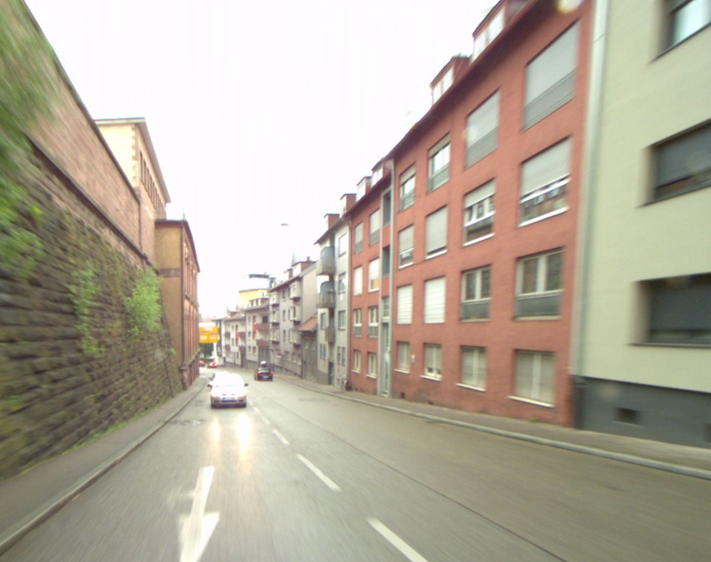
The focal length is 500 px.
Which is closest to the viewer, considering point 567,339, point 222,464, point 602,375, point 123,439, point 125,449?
point 222,464

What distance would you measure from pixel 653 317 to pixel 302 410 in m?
13.7

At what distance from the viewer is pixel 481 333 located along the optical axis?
18981 mm

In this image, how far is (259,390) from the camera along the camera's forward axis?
1571 inches

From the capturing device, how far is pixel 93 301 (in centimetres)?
1335

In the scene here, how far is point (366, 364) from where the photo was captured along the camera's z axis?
107 feet

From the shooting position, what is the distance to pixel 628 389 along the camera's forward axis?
12414 millimetres

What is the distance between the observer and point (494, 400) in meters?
17.8

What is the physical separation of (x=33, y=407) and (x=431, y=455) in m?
7.95

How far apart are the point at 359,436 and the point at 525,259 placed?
23.9 feet

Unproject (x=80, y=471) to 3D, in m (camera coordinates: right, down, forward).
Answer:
(-4.56, 3.09, 7.20)

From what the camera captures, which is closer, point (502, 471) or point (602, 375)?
point (502, 471)

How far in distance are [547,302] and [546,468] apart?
6.85 meters

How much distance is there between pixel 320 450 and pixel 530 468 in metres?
4.00

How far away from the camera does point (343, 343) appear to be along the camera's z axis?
38506 mm

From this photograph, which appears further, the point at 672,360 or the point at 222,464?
the point at 672,360

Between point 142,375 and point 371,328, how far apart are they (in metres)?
16.3

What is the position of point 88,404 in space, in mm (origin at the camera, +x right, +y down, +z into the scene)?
(-6295, 2769, 10505)

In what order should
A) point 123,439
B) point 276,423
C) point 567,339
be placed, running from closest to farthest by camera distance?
point 123,439, point 567,339, point 276,423

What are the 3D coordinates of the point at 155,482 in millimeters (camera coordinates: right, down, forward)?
(-3161, 3151, 7143)

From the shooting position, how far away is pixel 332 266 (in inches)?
1634

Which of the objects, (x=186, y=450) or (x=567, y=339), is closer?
(x=186, y=450)

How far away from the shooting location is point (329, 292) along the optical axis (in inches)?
1681
